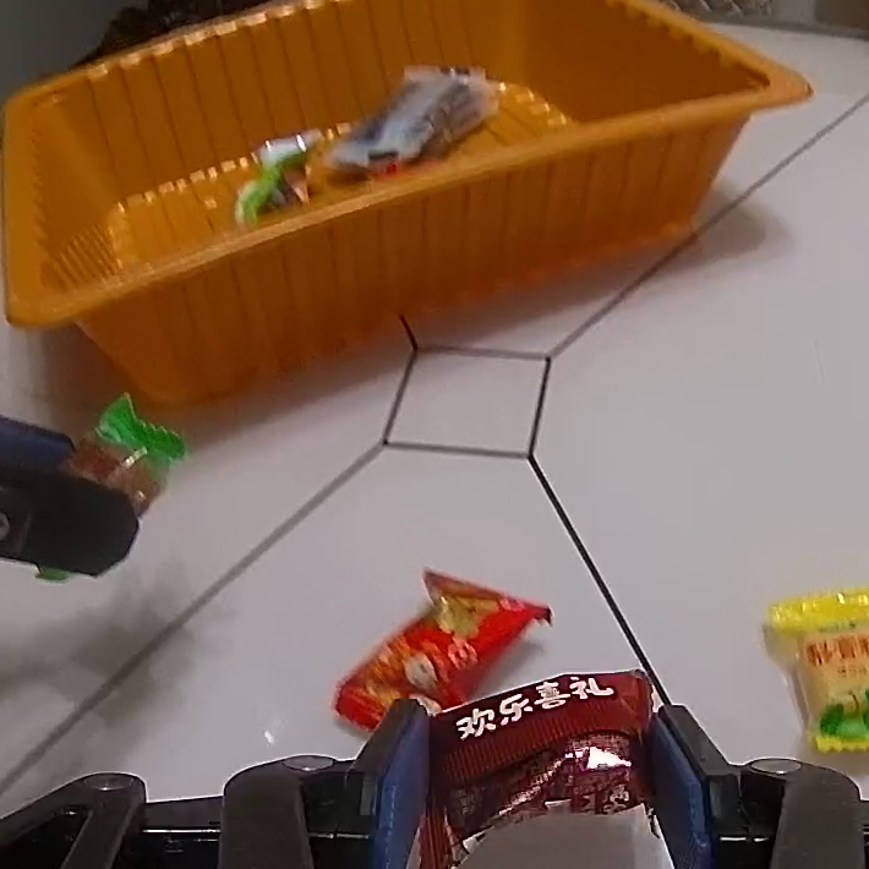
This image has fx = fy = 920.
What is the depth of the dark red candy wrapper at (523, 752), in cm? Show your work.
Physical size ≈ 1.9 cm
Edge pixels: (503, 693), (545, 812)
Size in the image = sqrt((545 - 503)^2 + (812 - 693)^2) = 126 px
Distance from the camera = focal length * physical size / size in the image = 920 * 1.9 / 126 = 13.9 cm
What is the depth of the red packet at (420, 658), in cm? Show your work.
Physical size ≈ 4.5 cm
Edge pixels: (352, 723), (493, 590)
Size in the image = sqrt((493 - 352)^2 + (723 - 590)^2) = 194 px
Distance from the camera = focal length * physical size / size in the image = 920 * 4.5 / 194 = 21.3 cm
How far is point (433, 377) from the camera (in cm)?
29.2
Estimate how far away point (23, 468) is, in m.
0.140
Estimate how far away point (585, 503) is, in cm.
25.5
